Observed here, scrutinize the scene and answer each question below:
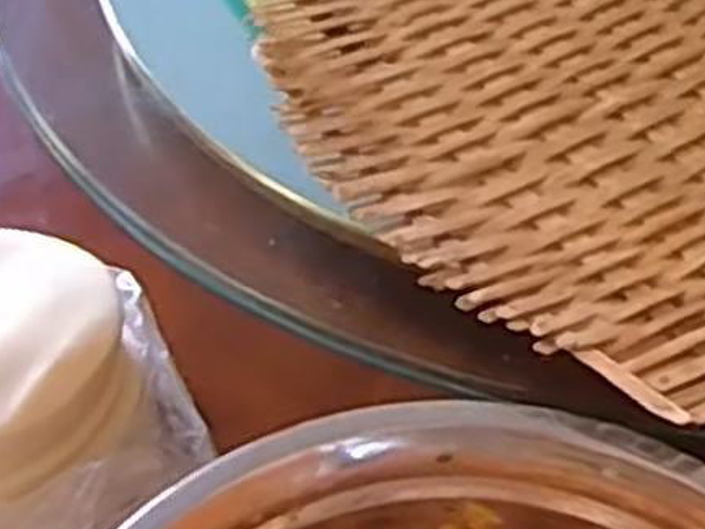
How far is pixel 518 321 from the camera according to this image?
34.6cm

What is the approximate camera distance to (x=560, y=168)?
0.423 m

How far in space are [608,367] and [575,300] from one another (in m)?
0.034

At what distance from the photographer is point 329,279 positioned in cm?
41.5

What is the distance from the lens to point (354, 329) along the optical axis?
40.9 centimetres

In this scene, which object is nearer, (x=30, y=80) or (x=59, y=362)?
(x=59, y=362)

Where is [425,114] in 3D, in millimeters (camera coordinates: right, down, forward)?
(28, -56, 439)

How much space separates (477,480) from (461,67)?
18.4cm

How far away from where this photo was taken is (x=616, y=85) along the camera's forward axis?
46.6 centimetres

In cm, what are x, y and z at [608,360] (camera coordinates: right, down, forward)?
(7.4, 2.8, 33.6)

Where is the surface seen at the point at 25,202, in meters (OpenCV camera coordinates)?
(-0.143, -0.027, 0.510)

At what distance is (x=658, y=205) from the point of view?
41.2 centimetres

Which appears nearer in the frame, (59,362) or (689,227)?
(59,362)

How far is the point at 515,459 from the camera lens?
351 millimetres

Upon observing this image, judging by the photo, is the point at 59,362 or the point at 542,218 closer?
the point at 59,362

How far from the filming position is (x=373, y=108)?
0.436 m

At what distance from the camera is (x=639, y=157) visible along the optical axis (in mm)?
433

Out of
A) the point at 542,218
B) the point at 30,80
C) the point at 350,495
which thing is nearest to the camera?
the point at 350,495

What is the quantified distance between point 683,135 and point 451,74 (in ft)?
0.301

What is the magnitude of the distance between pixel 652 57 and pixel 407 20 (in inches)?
3.99

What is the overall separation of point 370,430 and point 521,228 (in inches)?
3.63

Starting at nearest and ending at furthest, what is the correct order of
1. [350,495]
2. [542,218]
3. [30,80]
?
[350,495] < [542,218] < [30,80]

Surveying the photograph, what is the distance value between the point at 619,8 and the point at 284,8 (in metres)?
0.146
